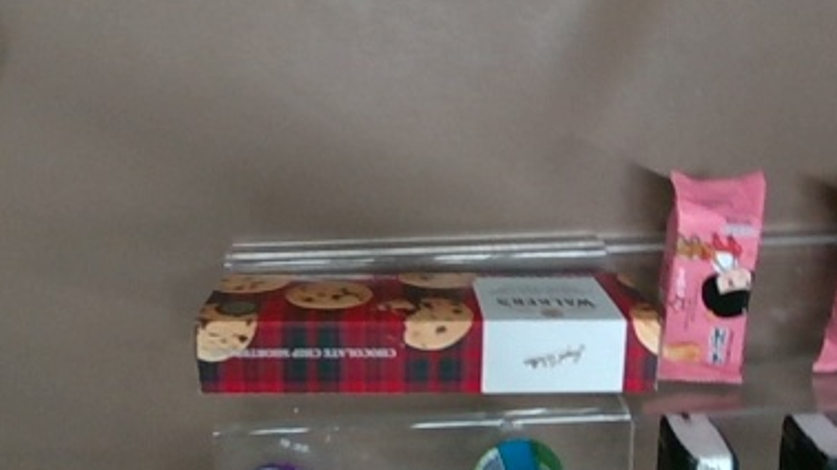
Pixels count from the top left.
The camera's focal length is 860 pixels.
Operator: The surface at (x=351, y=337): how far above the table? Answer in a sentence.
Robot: The surface at (x=351, y=337) is 4.4 inches above the table.
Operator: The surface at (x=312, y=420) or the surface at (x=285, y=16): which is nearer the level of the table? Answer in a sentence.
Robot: Of the surface at (x=312, y=420) and the surface at (x=285, y=16), the surface at (x=285, y=16) is lower.
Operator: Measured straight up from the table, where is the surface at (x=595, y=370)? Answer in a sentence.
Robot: Measured up from the table, the surface at (x=595, y=370) is at 4.3 inches.
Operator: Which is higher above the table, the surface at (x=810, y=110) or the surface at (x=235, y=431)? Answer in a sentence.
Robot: Of the surface at (x=810, y=110) and the surface at (x=235, y=431), the surface at (x=235, y=431) is higher.
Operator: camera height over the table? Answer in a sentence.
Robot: The camera is 20.8 inches above the table.
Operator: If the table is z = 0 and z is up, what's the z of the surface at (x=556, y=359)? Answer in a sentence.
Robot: Relative to the table, the height of the surface at (x=556, y=359) is 4.3 inches.
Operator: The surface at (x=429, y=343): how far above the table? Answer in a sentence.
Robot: Relative to the table, the height of the surface at (x=429, y=343) is 4.4 inches.
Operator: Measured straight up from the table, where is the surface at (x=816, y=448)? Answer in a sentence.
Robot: Relative to the table, the height of the surface at (x=816, y=448) is 5.1 inches.
